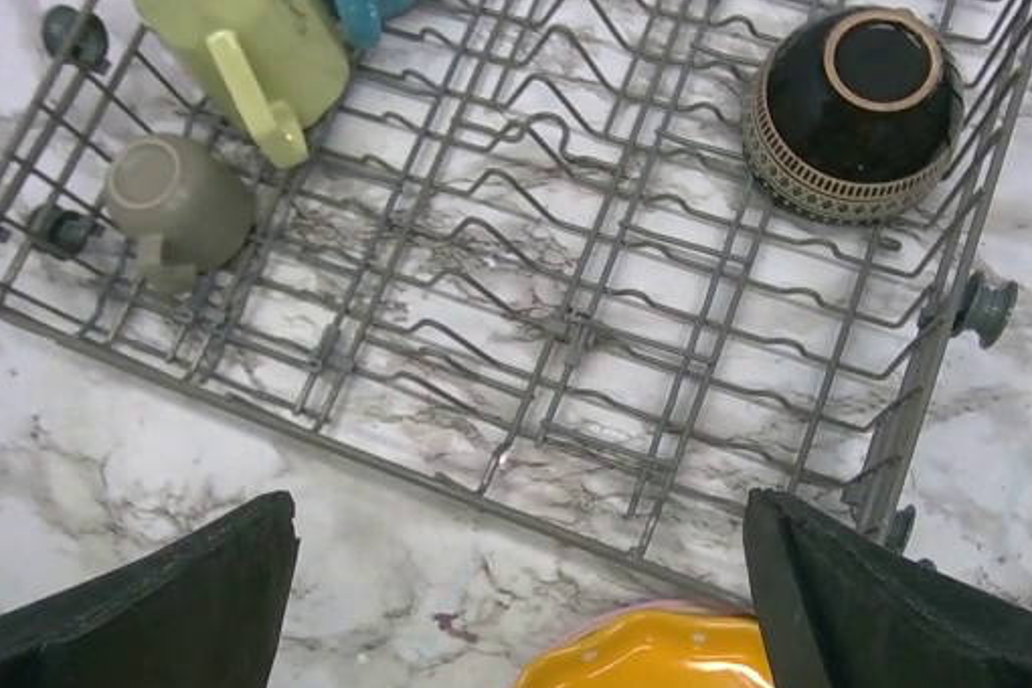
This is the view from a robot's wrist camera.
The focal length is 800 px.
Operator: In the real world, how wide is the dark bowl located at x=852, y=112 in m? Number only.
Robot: 0.104
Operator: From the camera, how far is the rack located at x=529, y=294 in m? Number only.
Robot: 0.439
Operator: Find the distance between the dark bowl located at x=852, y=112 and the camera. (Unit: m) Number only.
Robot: 0.367
